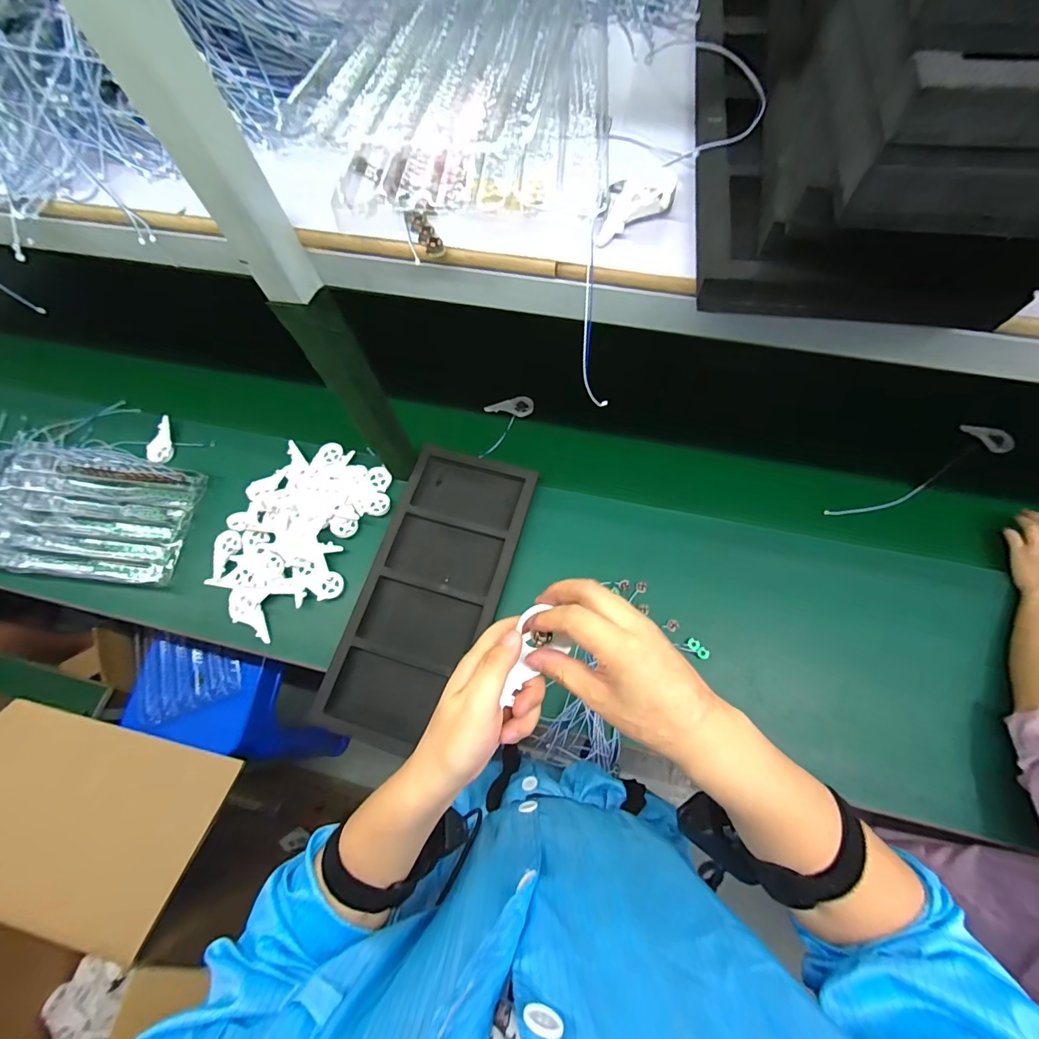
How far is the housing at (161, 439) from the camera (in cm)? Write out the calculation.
Edges: (164, 414), (164, 464)
Real size ≈ 9.8 cm
Size in the image = 464 − 414 = 50 px
Focal length ≈ 440 px
Distance = focal length × real size / size in the image = 440 × 9.8 / 50 = 86.2 cm
